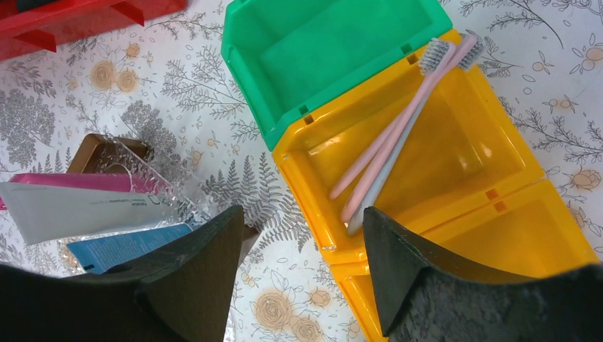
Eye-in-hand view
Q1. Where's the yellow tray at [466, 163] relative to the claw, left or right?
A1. Relative to the end effector, the yellow tray at [466, 163] falls on the right.

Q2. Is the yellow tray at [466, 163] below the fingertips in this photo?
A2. No.

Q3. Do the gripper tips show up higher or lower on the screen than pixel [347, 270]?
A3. In the shot, the gripper tips appear higher than pixel [347, 270].

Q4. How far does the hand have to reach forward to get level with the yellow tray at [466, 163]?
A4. The remaining forward travel before the fingers are even with the yellow tray at [466, 163] is 10.7 cm.

